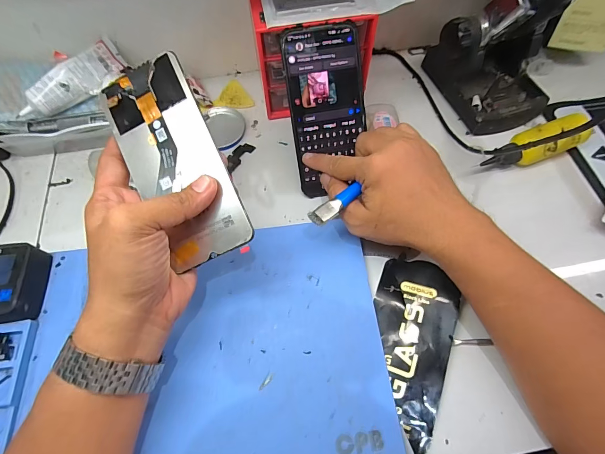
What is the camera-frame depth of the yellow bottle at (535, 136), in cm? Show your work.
Edge pixels: (480, 163), (590, 120)
Physical size across the line of sight ≈ 13.1 cm
Size in pixels = sqrt((590 - 480)^2 + (163 - 120)^2) = 118 px
Focal length ≈ 340 px
Depth = focal length * physical size / size in pixels = 340 * 13.1 / 118 = 37.7 cm
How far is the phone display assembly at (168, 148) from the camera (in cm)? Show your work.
Edge pixels: (133, 67), (217, 256)
Physical size across the line of sight ≈ 15.7 cm
Size in pixels = sqrt((217 - 133)^2 + (256 - 67)^2) = 207 px
Depth = focal length * physical size / size in pixels = 340 * 15.7 / 207 = 25.8 cm
